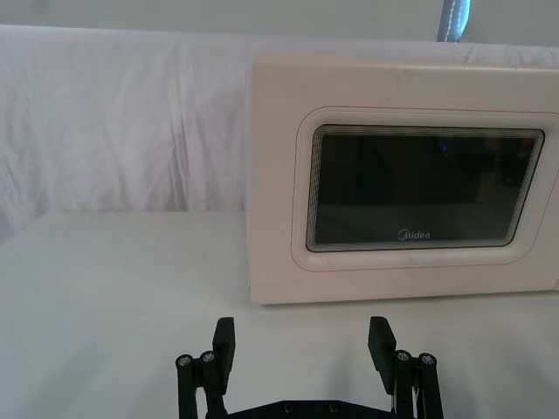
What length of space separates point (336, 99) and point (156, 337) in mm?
281

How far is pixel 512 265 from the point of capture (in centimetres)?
38.1

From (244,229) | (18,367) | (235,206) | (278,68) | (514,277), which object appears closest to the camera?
(278,68)

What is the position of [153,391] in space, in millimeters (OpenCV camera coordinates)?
(-107, 151, 284)

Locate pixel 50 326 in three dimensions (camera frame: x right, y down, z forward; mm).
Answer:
(-237, 120, 350)

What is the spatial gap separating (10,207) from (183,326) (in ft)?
1.765

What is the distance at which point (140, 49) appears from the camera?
0.590 meters

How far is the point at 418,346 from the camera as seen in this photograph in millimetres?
329

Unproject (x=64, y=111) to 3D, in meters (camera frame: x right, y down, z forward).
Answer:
(-0.388, -0.176, 0.611)

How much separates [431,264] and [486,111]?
0.525 ft

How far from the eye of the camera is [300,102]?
282 millimetres

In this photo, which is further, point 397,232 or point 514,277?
point 514,277

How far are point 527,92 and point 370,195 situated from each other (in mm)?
163

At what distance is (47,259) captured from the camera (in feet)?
1.534

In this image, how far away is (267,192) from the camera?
31.0cm

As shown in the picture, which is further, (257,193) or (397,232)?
(397,232)

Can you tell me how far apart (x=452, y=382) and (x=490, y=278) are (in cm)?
14.5

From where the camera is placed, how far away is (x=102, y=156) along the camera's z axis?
2.114 feet

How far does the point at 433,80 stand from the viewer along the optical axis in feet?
0.948

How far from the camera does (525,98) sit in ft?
1.005

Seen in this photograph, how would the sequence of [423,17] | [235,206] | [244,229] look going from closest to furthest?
[244,229]
[235,206]
[423,17]

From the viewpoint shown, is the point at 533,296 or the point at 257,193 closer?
the point at 257,193

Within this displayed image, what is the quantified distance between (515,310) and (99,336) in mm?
444
